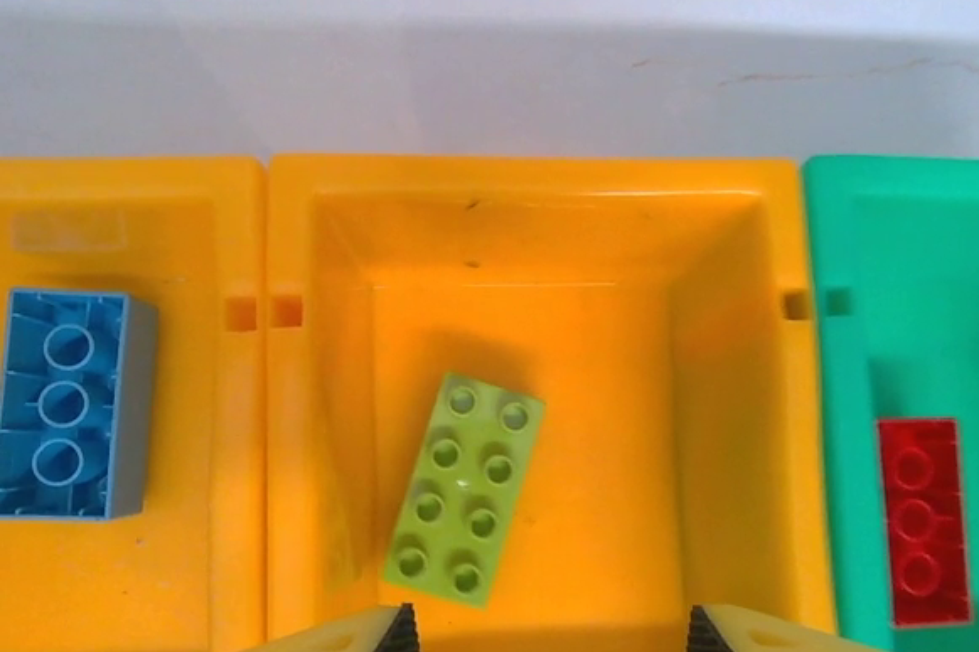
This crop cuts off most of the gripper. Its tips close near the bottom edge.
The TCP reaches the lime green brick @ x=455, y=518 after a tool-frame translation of 27 mm left, 44 mm down and 87 mm forward.
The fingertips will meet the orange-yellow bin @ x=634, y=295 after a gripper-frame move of 28 mm right, 6 mm up and 140 mm forward.
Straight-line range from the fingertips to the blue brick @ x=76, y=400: 163 mm.
